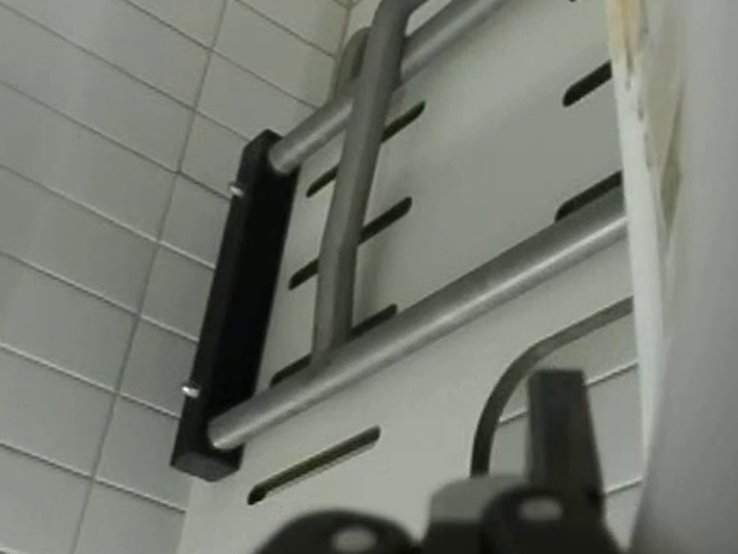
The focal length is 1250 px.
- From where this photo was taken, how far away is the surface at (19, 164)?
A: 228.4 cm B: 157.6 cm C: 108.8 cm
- C: 108.8 cm
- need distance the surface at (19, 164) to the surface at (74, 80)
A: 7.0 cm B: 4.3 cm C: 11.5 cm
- C: 11.5 cm
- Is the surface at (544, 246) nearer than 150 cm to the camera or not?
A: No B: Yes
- B: Yes
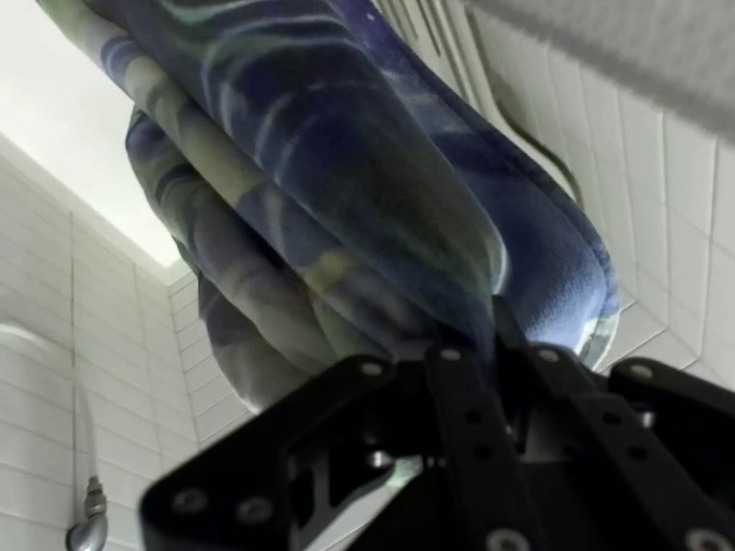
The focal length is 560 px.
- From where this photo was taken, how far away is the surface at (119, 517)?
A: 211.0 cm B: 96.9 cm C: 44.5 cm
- B: 96.9 cm
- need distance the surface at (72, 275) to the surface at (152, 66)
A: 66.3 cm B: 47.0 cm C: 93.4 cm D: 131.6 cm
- D: 131.6 cm
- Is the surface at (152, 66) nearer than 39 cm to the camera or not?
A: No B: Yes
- B: Yes
